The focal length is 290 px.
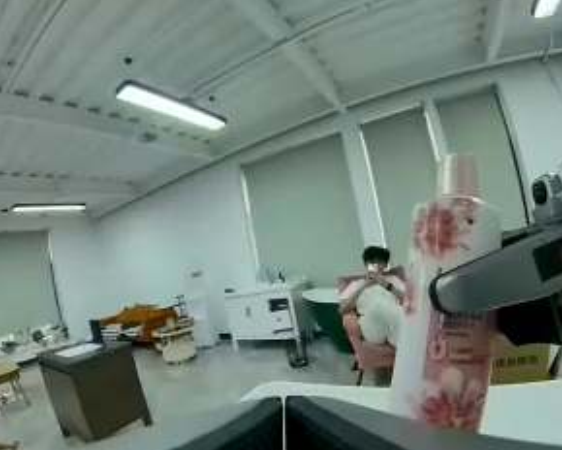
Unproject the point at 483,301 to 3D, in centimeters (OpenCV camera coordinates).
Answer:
(11.2, 4.0, 13.9)

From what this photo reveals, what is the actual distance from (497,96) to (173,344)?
499.1 centimetres

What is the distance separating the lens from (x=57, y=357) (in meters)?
1.609

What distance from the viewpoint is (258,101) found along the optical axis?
318.1 cm

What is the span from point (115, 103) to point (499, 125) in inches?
157.56

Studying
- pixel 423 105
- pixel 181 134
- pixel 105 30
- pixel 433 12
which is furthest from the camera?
pixel 181 134

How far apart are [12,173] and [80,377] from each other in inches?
126.80

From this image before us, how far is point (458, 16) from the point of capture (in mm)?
2057

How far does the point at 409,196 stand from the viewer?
325.4 cm

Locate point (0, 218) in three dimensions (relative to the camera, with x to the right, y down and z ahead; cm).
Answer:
(-472.6, -25.0, 380.4)

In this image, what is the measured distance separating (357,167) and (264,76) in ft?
4.916

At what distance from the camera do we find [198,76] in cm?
247.9

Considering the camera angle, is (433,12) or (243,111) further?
(243,111)

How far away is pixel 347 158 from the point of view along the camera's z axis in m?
3.502

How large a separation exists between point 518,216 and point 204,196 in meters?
4.113

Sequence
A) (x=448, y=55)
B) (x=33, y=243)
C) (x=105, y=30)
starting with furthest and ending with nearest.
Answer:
(x=33, y=243), (x=448, y=55), (x=105, y=30)

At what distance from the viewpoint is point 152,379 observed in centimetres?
289.4

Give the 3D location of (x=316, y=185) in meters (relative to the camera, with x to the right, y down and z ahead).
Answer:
(0.458, -0.514, 3.737)

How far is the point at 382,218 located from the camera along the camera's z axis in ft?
11.096

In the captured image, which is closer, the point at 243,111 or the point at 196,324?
the point at 243,111

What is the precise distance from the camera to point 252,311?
11.266ft

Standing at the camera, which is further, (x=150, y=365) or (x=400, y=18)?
(x=150, y=365)

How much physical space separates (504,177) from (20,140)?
5.221m
